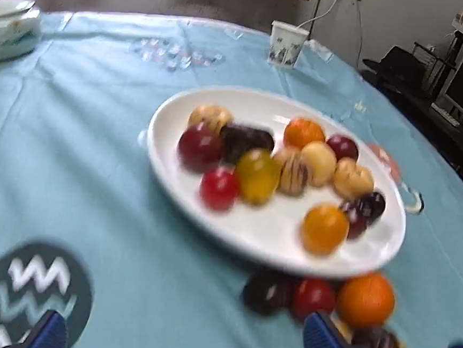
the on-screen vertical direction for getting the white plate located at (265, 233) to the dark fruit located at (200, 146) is up
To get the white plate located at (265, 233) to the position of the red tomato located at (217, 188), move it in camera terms 4 cm to the left, 3 cm up and 1 cm back.
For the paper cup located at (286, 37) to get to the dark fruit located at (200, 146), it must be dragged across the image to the left.
